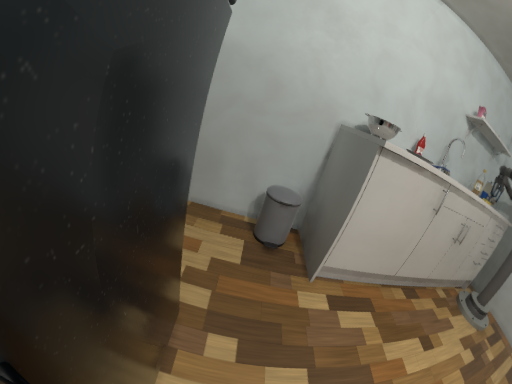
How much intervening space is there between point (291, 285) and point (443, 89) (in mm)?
1974

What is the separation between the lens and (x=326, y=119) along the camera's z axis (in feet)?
4.394

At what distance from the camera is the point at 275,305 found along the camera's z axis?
3.187 ft

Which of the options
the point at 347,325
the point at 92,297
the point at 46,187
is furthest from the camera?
the point at 347,325

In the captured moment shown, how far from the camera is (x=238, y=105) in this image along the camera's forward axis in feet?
4.373

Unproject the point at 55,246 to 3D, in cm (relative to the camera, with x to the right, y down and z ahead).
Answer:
(-14.9, 4.1, 10.2)

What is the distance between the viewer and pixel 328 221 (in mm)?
1191

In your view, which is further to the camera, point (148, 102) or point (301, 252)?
point (301, 252)

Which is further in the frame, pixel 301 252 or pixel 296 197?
pixel 301 252

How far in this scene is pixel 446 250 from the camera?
3.533ft

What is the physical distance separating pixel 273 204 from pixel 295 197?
150mm

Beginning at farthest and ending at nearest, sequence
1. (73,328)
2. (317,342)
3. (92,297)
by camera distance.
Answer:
(317,342) > (92,297) > (73,328)

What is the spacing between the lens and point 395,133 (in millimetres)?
1061

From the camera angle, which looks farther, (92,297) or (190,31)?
(190,31)

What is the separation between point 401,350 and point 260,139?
65.02 inches

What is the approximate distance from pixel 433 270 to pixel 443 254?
0.536 ft

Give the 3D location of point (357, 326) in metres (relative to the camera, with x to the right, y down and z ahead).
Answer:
(0.570, 0.755, 0.915)

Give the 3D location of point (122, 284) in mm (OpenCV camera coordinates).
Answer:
(-182, 126, 227)

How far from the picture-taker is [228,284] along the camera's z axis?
1023 millimetres

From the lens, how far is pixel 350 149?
3.692 ft

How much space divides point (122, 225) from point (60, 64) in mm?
187

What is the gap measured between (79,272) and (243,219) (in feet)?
4.944

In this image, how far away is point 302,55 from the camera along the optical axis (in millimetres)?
1167
